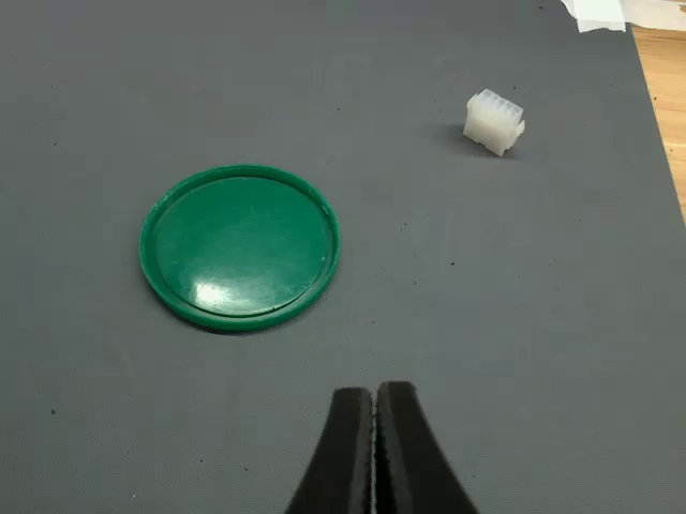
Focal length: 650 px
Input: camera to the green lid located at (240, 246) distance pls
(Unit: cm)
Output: 29.0 cm.
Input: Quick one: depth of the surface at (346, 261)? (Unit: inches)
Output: 11.5 in.
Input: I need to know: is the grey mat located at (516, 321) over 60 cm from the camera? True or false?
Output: False.
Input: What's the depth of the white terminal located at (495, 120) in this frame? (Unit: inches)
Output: 12.8 in.
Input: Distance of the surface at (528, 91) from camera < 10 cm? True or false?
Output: False.
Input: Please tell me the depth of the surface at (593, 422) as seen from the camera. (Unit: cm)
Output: 25.2 cm.
